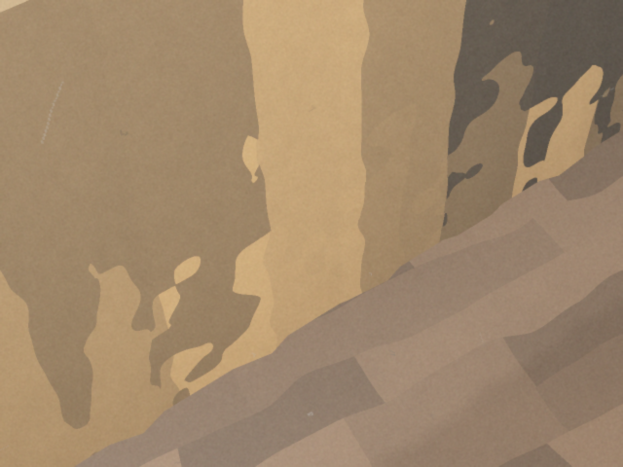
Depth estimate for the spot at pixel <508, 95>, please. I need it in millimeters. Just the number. 365
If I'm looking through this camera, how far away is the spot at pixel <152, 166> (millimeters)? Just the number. 279
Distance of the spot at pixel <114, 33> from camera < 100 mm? No
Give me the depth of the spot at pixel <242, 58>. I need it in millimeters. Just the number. 272
